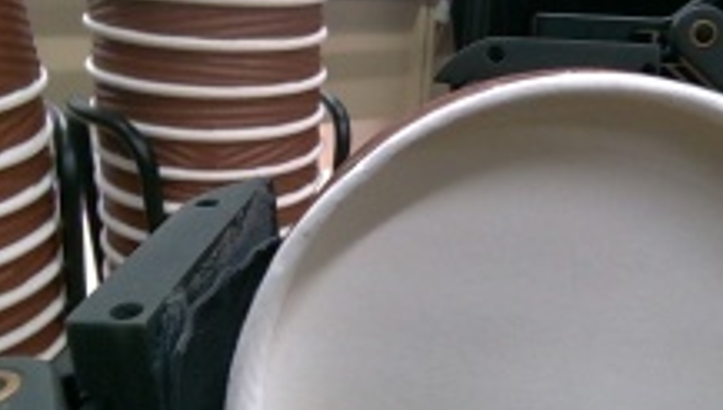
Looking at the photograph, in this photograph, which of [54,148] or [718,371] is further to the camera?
[54,148]

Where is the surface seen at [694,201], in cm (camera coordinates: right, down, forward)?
(3.7, 0.0, 7.6)

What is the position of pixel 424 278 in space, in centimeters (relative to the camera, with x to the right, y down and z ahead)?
(0.7, 0.8, 8.2)

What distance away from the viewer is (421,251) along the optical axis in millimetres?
82

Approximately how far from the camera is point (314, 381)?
0.083 meters

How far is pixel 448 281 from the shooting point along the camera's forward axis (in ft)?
0.266

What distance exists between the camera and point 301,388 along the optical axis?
84mm

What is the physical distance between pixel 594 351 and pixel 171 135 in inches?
8.32

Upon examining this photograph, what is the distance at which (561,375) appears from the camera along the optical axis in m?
0.078

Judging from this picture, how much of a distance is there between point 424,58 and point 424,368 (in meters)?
2.033

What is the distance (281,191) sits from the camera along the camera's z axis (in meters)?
0.285

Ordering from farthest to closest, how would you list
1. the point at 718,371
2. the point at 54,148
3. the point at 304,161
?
the point at 304,161, the point at 54,148, the point at 718,371

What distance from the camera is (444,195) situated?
82 mm

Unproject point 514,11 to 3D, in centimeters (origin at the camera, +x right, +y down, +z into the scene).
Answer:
(34.9, -43.9, 161.5)

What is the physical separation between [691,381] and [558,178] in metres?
0.027

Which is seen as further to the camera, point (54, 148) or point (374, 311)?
point (54, 148)

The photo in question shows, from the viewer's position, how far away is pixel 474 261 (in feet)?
0.265

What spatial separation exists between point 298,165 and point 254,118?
2.8 cm

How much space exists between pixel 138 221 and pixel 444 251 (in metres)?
0.217

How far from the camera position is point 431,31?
2024 millimetres

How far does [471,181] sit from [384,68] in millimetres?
1965

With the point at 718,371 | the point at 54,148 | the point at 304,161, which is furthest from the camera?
the point at 304,161

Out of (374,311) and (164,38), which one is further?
(164,38)
